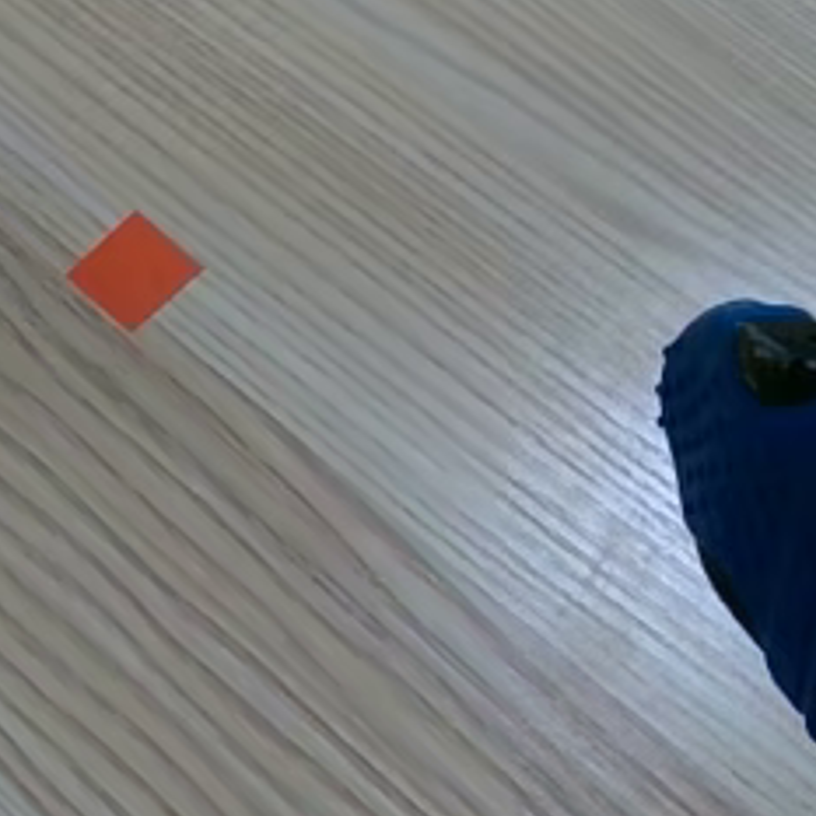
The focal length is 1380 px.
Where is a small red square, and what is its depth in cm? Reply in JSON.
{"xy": [131, 271], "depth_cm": 28.1}
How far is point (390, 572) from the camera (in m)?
0.260
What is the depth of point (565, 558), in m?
0.262
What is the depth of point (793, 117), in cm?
30.0
